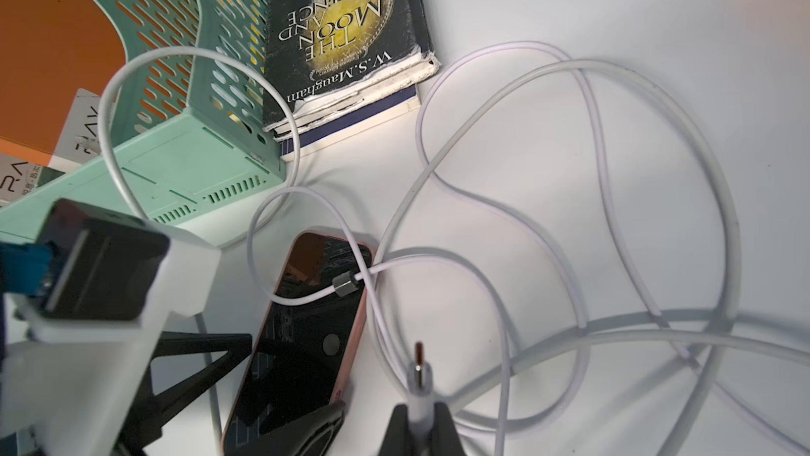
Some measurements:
Q1. By how much should the gripper move forward to bring its tips level with the black book @ (349, 50)?
1: 42 inches
2: 88 inches
3: 20 inches
4: 10 inches
A1. 4: 10 inches

Q2. Which direction and how far sideways to align the fingertips with the black book @ (349, 50)?
1: right by 2 inches
2: left by 2 inches
A2. 2: left by 2 inches

Q3. What is the up/down distance the TCP must travel in the tool frame to align with the black book @ (349, 50)?
1: down by 3 inches
2: up by 3 inches
A3. 2: up by 3 inches

